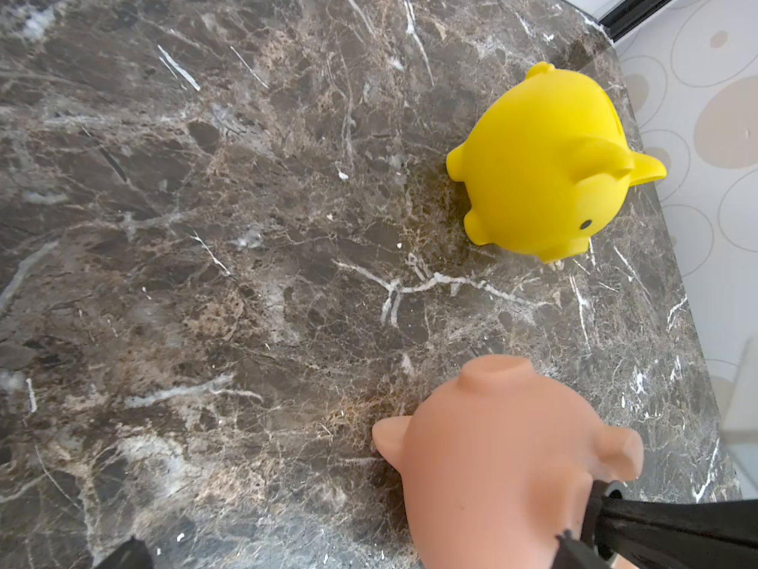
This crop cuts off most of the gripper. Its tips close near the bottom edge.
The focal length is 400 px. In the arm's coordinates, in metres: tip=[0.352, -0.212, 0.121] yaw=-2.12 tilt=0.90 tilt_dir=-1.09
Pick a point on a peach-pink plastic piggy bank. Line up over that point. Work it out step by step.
Peach-pink plastic piggy bank: at (500, 451)
Spot straight below the gripper: (220, 511)
Offset right in the image ≈ 0.091 m
Offset up in the image ≈ 0.023 m
Image right, in the arm's axes = (cos(yaw), sin(yaw)) = (cos(-2.12), sin(-2.12)) = (-0.522, -0.853)
Image up, in the arm's axes = (-sin(yaw), cos(yaw)) = (0.853, -0.522)
Move = offset right × image right + offset up × image up = 0.091 × (-0.522, -0.853) + 0.023 × (0.853, -0.522) = (-0.028, -0.090) m
Target = tip + move = (0.352, -0.212) + (-0.028, -0.090) = (0.324, -0.302) m
Length of the move = √((-0.028)² + (-0.090)²) = 0.094 m
Lined up before the move (within 0.02 m)? 0.094 ≥ 0.02, so no
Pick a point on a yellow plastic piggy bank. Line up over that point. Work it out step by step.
Yellow plastic piggy bank: at (548, 167)
Spot straight below the gripper: (220, 511)
Offset right in the image ≈ 0.168 m
Offset up in the image ≈ 0.185 m
Image right, in the arm's axes = (cos(yaw), sin(yaw)) = (cos(-2.12), sin(-2.12)) = (-0.522, -0.853)
Image up, in the arm's axes = (-sin(yaw), cos(yaw)) = (0.853, -0.522)
Move = offset right × image right + offset up × image up = 0.168 × (-0.522, -0.853) + 0.185 × (0.853, -0.522) = (0.070, -0.240) m
Target = tip + move = (0.352, -0.212) + (0.070, -0.240) = (0.422, -0.452) m
Length of the move = √(0.070² + (-0.240)²) = 0.250 m
Lined up before the move (within 0.02 m)? 0.250 ≥ 0.02, so no
